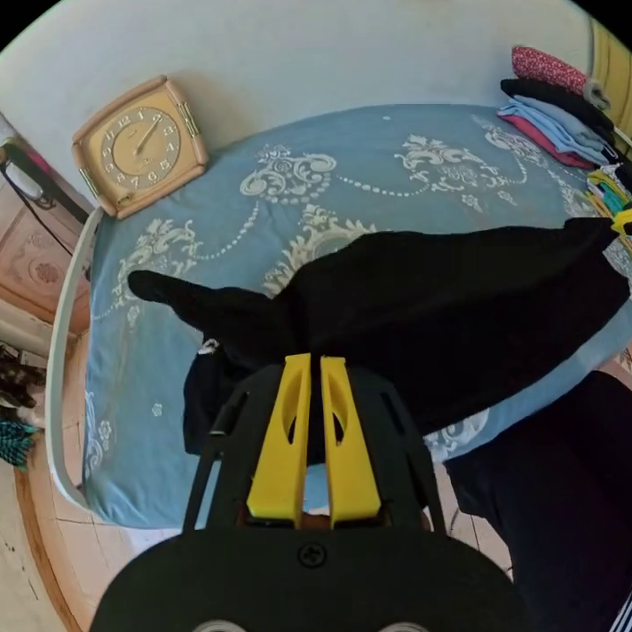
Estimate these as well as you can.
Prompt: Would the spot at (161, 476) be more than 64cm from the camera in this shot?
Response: No.

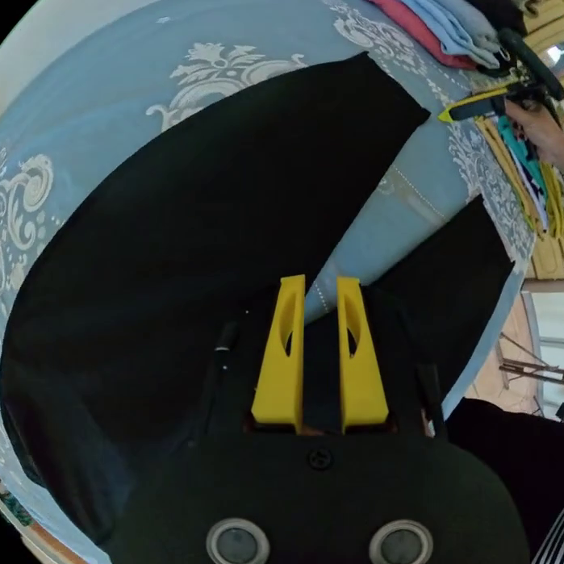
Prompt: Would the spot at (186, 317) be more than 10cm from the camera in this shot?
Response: Yes.

